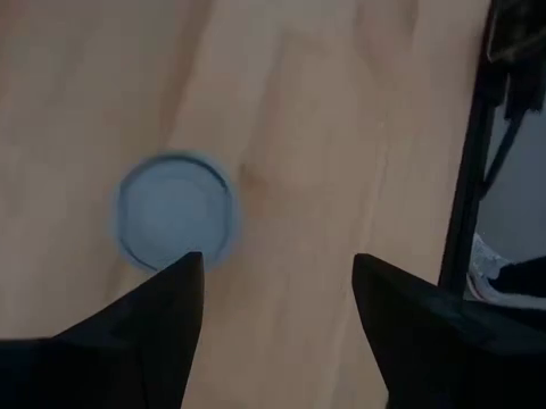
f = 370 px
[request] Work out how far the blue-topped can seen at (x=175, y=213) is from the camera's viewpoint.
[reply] 186 millimetres
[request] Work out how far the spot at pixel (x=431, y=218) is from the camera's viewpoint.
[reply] 257 millimetres
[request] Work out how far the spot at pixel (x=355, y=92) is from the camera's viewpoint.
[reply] 253 millimetres
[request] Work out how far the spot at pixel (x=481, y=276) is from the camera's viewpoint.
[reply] 263 millimetres
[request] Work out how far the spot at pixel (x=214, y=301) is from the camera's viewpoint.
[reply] 212 millimetres
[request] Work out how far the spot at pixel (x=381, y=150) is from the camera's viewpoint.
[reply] 253 millimetres
